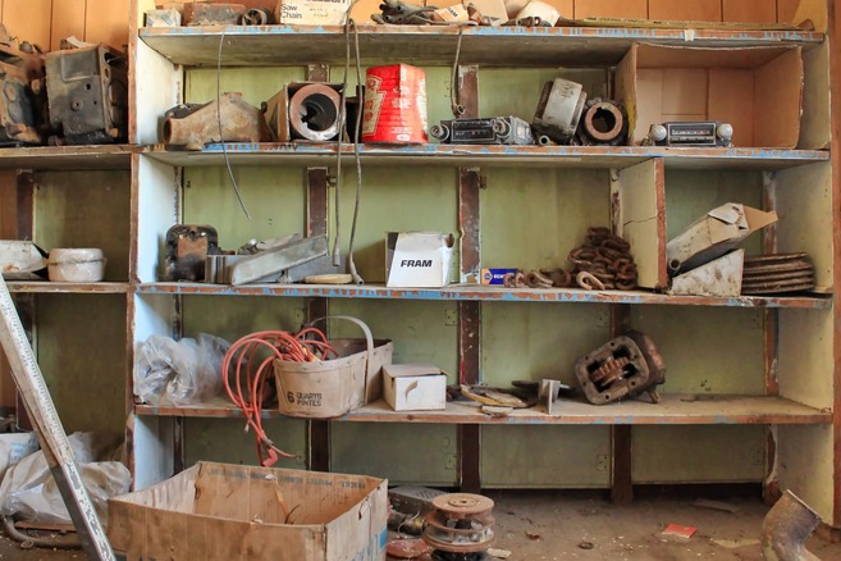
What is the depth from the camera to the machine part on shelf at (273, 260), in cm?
255.7
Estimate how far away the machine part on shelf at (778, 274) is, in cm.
252.1
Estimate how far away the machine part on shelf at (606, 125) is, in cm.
253.9
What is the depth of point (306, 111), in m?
2.475
